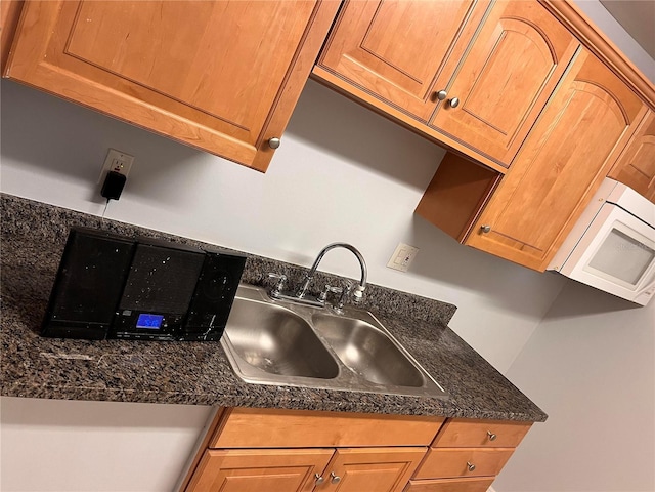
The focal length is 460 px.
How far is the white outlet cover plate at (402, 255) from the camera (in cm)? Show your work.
Edges: (409, 245), (395, 270)
Real size ≈ 12.0 cm
Apparent size = √((409 - 395)² + (270 - 245)²) = 29 px
Distance from the camera = focal length · real size / apparent size = 460 · 12.0 / 29 = 190.3 cm
